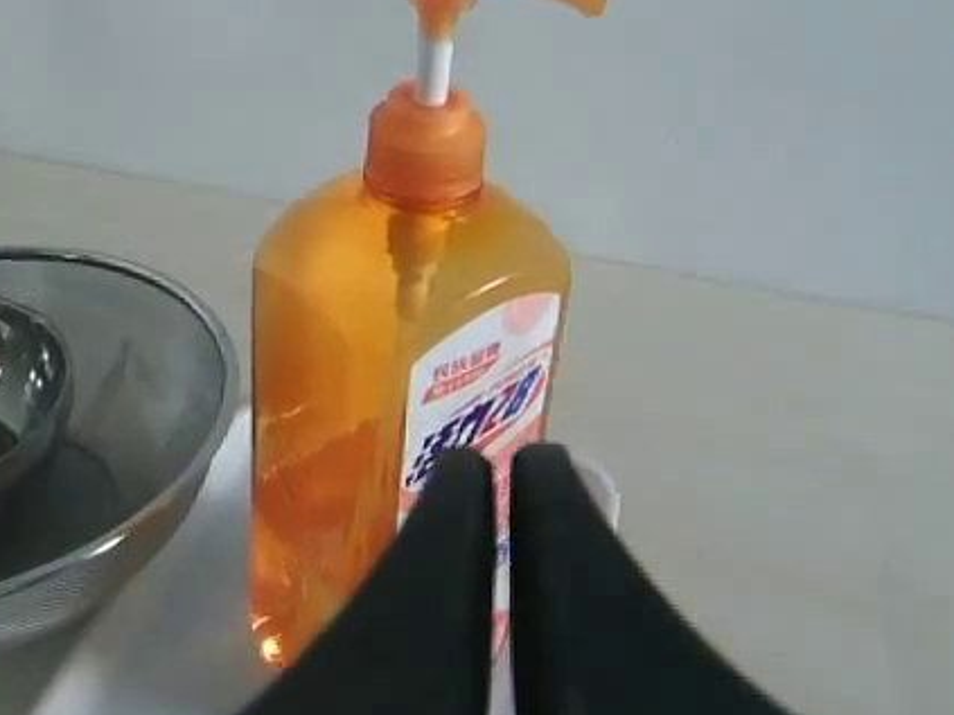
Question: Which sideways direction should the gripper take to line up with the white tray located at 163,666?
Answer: left

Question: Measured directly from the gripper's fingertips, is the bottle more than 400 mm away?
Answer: no

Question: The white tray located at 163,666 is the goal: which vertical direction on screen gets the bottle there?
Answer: down

